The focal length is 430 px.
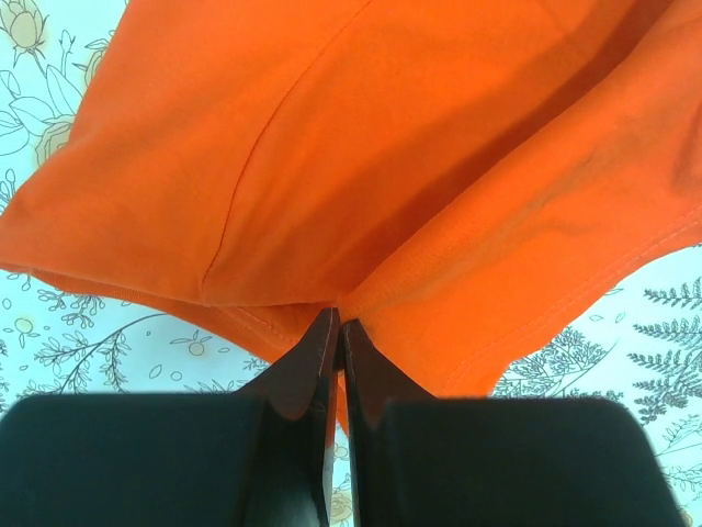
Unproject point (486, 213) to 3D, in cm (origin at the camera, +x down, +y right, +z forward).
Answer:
(-2.0, 5.2, 15.6)

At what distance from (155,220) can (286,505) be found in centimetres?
16.3

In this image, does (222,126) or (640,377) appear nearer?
(222,126)

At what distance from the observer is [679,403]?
237 mm

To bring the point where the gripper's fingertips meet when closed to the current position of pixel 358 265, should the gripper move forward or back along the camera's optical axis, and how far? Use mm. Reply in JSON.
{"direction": "forward", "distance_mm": 44}

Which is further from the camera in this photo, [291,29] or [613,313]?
[613,313]

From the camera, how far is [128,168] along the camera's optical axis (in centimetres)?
17.6

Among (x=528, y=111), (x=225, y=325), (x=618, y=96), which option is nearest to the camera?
(x=618, y=96)

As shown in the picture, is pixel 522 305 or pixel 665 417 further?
pixel 665 417

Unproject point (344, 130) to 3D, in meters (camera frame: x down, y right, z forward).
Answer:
(-0.056, 0.001, 0.175)

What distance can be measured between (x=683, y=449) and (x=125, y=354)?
1.062 ft

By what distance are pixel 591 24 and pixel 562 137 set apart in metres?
0.046

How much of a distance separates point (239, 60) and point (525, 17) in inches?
4.24

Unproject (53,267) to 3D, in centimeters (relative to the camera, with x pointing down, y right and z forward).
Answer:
(0.0, -11.9, 17.5)

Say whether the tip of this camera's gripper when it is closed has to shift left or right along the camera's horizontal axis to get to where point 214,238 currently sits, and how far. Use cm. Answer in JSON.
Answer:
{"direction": "left", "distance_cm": 5.5}

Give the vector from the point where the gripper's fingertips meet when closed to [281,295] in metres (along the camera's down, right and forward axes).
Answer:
(-0.005, -0.026, 0.047)

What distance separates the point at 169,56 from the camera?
159mm

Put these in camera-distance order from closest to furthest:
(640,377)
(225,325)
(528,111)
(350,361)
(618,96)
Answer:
(350,361) → (618,96) → (528,111) → (225,325) → (640,377)

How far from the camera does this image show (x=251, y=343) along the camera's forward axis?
0.698 ft

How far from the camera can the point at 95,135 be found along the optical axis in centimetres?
16.8

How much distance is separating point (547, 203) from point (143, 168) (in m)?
0.164

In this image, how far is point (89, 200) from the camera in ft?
0.586

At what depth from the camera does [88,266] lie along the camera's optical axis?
180 millimetres

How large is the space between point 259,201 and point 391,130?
2.46 inches

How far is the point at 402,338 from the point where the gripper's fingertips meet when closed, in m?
0.049

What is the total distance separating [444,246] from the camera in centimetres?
15.9

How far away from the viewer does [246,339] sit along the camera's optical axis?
212mm
